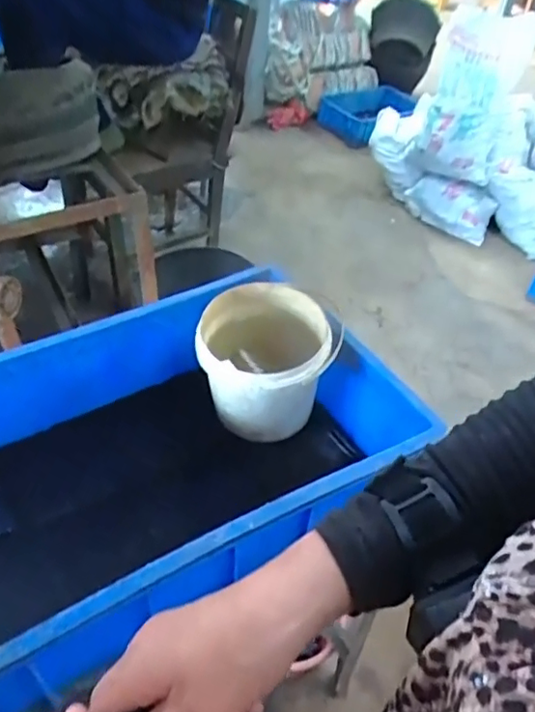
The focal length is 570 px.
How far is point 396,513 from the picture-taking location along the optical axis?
0.294 m

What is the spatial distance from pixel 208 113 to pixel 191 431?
48.30 inches

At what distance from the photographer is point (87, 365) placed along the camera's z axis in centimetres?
71.8

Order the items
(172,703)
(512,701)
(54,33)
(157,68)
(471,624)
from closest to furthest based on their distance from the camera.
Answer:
(512,701)
(471,624)
(172,703)
(54,33)
(157,68)

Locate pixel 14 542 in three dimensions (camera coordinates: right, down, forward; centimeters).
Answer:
(-27.4, 20.2, 61.5)

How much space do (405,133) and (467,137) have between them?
20.42 inches

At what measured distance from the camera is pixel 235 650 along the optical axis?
0.873 ft

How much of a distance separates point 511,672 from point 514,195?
2.523 m

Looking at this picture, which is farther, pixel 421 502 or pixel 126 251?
pixel 126 251

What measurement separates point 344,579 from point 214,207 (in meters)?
1.689

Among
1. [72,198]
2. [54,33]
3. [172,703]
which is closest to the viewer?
[172,703]

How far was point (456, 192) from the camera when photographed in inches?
92.69

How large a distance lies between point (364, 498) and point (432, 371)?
62.59 inches

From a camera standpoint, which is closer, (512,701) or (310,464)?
(512,701)

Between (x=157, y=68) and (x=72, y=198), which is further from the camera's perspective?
(x=72, y=198)

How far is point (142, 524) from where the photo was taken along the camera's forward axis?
639mm

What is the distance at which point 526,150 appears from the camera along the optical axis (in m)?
2.502

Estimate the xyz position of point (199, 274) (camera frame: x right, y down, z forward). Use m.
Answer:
(-0.208, -0.249, 1.734)

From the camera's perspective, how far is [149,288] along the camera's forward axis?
1.316 m

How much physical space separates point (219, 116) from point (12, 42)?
1.835 ft

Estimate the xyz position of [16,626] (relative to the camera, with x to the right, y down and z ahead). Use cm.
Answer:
(-25.2, 27.2, 57.1)

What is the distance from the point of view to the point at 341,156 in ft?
8.944

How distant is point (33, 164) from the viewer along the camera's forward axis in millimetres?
1246
